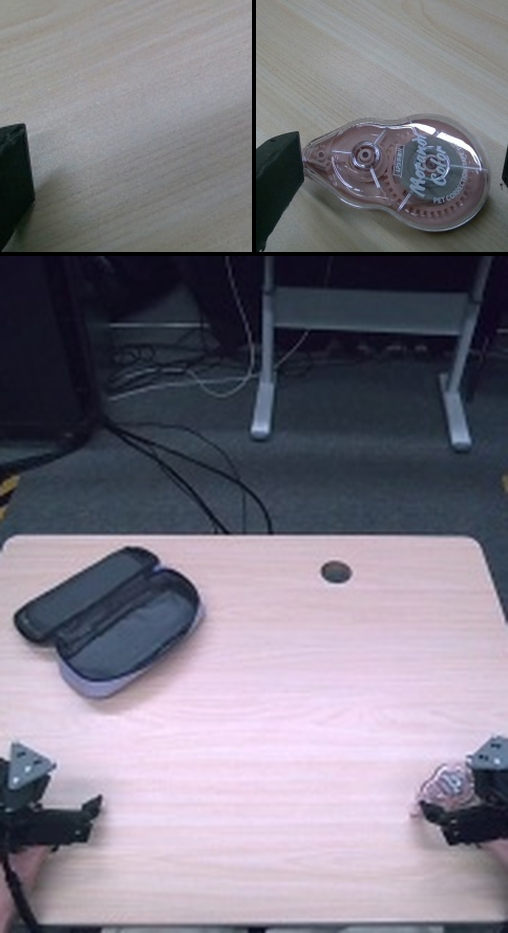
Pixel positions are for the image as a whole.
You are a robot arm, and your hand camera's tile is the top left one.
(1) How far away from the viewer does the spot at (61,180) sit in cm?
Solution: Around 11.0cm.
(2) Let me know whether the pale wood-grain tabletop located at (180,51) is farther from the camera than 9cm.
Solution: yes
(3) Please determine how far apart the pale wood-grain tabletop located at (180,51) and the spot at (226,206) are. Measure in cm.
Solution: Somewhere around 6.0cm.
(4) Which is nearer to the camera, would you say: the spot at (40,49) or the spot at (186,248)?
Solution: That's the spot at (186,248).
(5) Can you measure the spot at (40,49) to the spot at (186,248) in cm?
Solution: Somewhere around 9.1cm.
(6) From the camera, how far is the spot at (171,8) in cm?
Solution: It's 13.5cm away.
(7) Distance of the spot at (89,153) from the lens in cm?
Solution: Depth: 11.3cm.
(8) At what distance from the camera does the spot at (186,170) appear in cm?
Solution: Around 10.6cm.
